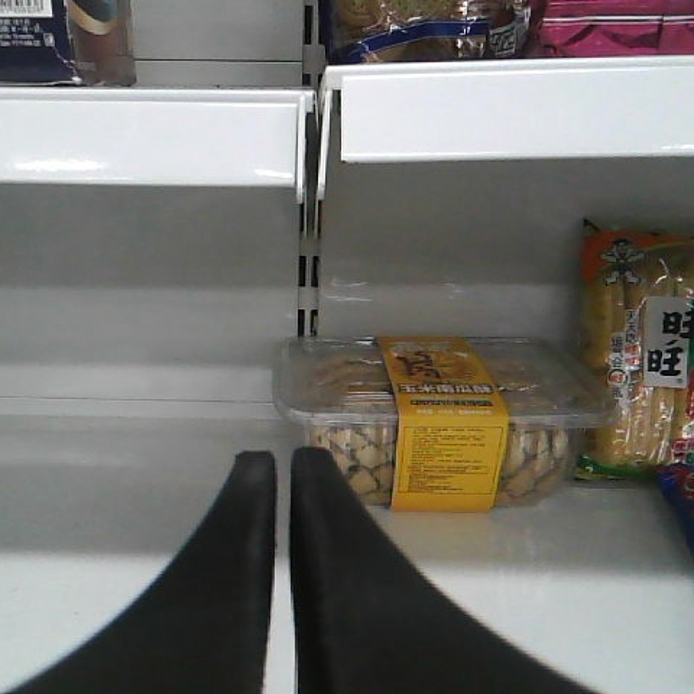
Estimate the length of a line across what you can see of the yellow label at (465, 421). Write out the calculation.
Real size: about 7.4 cm
Endpoints: (399, 426), (508, 418)
Size in the image = sqrt((508 - 399)^2 + (426 - 418)^2) = 109 px
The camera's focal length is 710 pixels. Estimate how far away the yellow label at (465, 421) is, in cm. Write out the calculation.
Distance = focal length * real size / size in the image = 710 * 7.4 / 109 = 48.2 cm
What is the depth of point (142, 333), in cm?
64.9
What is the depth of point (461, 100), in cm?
23.3
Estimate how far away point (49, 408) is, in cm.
67.5
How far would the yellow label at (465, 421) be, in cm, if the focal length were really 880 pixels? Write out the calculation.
Distance = focal length * real size / size in the image = 880 * 7.4 / 109 = 59.7 cm
